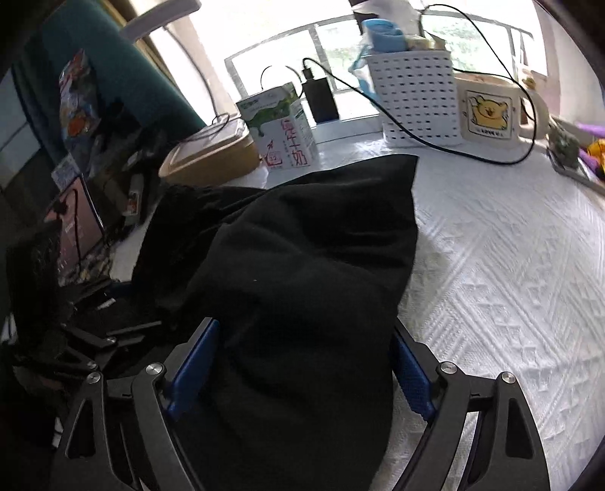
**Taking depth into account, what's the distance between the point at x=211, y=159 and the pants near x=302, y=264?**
Approximately 24.5 cm.

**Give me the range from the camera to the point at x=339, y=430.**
I'd estimate 7.9 cm.

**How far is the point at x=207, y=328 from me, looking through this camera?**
10.3 cm.

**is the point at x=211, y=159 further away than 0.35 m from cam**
no

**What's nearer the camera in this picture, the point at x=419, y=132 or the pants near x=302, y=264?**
The pants near x=302, y=264 is nearer the lens.

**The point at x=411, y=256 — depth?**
About 12.3 cm.

